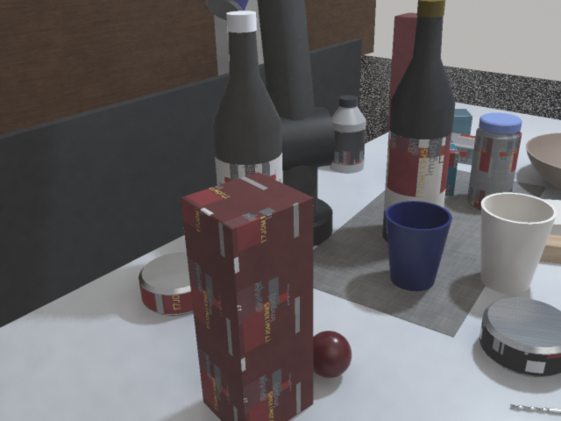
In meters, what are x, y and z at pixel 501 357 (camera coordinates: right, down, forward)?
(0.207, 0.137, 0.533)

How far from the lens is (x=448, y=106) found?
66.1 cm

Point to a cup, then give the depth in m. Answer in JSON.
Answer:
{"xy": [513, 239], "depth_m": 0.607}

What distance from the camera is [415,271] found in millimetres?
639

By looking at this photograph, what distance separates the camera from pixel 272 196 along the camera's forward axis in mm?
417

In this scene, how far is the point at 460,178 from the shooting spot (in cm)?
94.0

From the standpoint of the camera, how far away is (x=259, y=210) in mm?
398

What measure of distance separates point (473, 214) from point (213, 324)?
51.1cm

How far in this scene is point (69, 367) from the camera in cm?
55.5

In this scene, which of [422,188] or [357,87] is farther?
[357,87]

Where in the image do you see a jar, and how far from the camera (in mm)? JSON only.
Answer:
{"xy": [494, 156], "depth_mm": 787}

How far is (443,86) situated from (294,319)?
0.357 meters

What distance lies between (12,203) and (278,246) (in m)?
0.604

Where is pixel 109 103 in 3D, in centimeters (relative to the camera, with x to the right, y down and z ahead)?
(-118.7, -73.8, 395.7)

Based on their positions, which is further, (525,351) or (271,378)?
(525,351)

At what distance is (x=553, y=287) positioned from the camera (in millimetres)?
657

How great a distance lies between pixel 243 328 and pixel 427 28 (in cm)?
41.3

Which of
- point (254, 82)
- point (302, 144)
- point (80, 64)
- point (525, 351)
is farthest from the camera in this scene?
point (80, 64)

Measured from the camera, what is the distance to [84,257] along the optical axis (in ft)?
3.230
